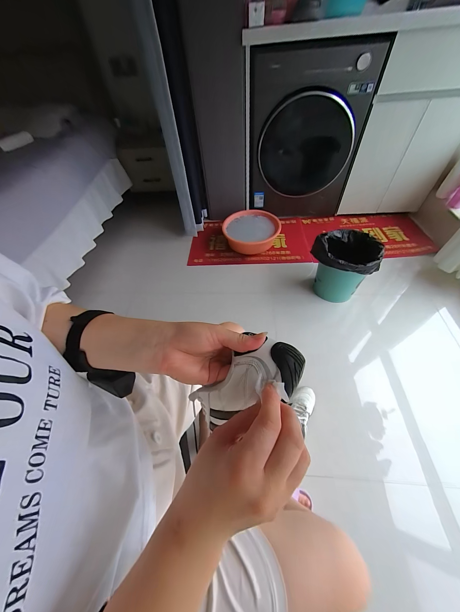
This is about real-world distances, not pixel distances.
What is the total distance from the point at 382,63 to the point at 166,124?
1154 mm

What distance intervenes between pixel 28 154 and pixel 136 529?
1.899 m

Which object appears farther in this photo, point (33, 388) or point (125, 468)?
point (125, 468)

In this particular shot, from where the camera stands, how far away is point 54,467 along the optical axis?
0.661 ft

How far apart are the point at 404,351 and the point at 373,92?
1.915 m

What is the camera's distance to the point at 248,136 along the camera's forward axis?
172.0 centimetres

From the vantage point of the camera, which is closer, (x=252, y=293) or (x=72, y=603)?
(x=72, y=603)

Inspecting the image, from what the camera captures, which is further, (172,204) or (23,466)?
(172,204)

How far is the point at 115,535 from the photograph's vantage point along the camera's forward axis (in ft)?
0.753

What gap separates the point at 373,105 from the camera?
1.231 meters

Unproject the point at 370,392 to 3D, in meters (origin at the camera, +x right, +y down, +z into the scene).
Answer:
(1.410, 0.866, 2.214)

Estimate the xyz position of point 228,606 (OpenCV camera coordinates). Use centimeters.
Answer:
(-0.2, 39.6, 28.9)

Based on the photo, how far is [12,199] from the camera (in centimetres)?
135.2

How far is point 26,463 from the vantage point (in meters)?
0.179

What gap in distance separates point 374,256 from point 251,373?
1035 millimetres

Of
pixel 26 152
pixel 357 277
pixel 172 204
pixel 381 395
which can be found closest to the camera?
pixel 357 277

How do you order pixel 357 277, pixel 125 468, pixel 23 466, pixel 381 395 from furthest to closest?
1. pixel 381 395
2. pixel 357 277
3. pixel 125 468
4. pixel 23 466

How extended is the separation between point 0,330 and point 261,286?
122.2 centimetres

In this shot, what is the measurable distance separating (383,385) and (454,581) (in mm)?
1278

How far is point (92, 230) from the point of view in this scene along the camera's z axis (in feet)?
4.694

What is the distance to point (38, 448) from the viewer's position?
0.191 meters

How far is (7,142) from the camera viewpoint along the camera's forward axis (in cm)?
119.8

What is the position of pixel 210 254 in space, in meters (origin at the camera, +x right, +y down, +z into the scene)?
(-0.133, -0.348, 1.496)
